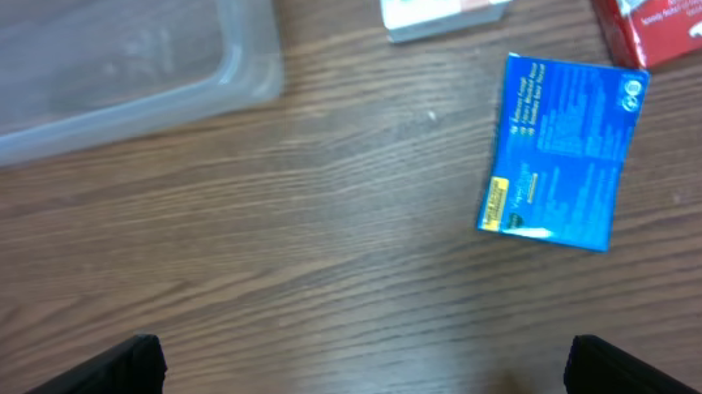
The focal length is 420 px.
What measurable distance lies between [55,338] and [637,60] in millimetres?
512

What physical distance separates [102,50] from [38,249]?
0.625 feet

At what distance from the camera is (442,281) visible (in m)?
0.31

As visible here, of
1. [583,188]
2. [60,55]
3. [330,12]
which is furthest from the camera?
[60,55]

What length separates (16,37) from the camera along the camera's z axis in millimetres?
376

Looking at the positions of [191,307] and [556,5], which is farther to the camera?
[191,307]

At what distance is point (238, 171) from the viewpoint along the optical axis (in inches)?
13.34

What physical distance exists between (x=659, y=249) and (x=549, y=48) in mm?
153

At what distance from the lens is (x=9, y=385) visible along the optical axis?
407 mm

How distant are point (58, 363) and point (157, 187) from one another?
20.0 centimetres

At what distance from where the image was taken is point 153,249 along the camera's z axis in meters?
0.36

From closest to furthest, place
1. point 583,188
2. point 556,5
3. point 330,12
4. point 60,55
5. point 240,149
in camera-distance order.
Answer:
point 583,188, point 556,5, point 330,12, point 240,149, point 60,55

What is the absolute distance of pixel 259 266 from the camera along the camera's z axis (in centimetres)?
34.1

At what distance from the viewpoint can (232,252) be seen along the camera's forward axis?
1.133 ft

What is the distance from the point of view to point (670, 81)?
268 millimetres

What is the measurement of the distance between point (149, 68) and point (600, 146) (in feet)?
1.11

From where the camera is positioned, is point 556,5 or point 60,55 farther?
point 60,55

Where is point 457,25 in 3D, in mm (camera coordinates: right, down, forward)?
(72, -115, 284)

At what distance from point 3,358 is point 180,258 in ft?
0.73

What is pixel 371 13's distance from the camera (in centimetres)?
30.7

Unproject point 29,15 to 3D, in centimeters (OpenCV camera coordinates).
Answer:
(-27.8, -15.8, 37.1)

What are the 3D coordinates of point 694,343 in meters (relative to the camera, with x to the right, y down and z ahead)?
(0.231, 0.099, 0.275)

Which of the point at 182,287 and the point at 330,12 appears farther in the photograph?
the point at 182,287
